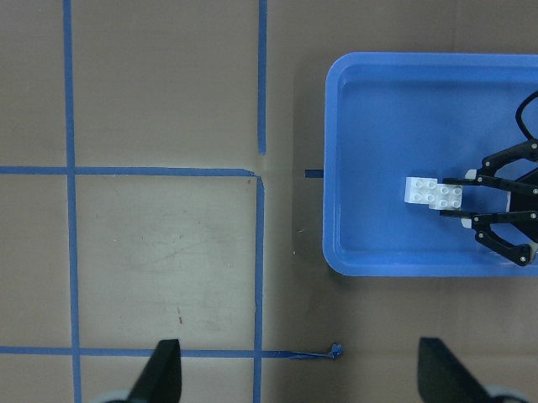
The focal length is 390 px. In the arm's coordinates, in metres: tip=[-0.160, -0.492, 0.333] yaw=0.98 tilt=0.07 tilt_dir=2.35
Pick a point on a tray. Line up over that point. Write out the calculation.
Tray: at (424, 115)
Going straight down, the gripper lands at: (279, 235)
Gap right in the picture ≈ 0.185 m
Gap up in the picture ≈ 0.148 m
Picture right, in the arm's axes = (cos(yaw), sin(yaw)) = (cos(0.98), sin(0.98)) = (0.557, 0.830)
Picture up, in the arm's axes = (-sin(yaw), cos(yaw)) = (-0.830, 0.557)
Move = gap right · picture right + gap up · picture up = 0.185 · (0.557, 0.830) + 0.148 · (-0.830, 0.557) = (-0.020, 0.236) m
Goal = tip + move = (-0.160, -0.492) + (-0.020, 0.236) = (-0.180, -0.256) m
Length of the move = √((-0.020)² + 0.236²) = 0.237 m
Lined up before moving (within 0.02 m)? 0.237 ≥ 0.02, so no
